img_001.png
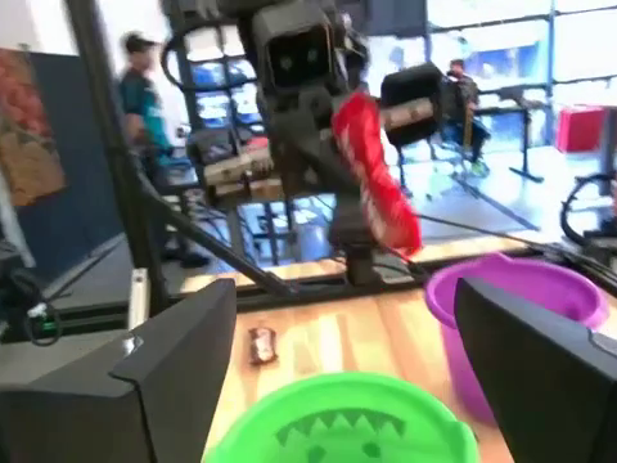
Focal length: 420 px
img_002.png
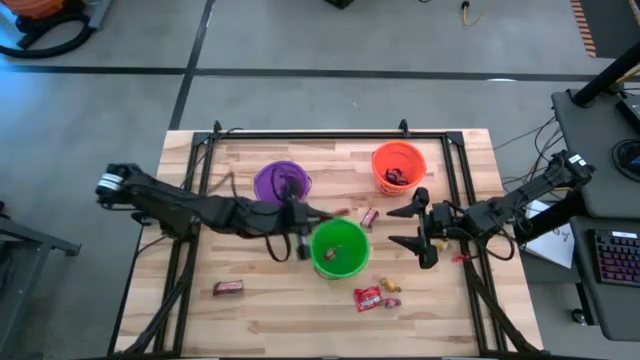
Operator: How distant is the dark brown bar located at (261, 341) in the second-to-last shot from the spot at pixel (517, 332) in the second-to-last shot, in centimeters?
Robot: 55.7 cm
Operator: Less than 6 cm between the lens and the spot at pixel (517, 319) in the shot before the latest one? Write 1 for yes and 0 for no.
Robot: 0
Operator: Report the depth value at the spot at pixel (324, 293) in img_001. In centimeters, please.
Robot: 72.9 cm
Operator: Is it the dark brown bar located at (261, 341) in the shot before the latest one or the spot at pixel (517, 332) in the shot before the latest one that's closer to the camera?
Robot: The spot at pixel (517, 332) in the shot before the latest one
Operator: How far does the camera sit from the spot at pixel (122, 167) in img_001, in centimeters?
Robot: 65.3 cm
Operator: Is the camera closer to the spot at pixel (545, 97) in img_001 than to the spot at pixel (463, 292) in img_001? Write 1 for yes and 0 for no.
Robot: 0
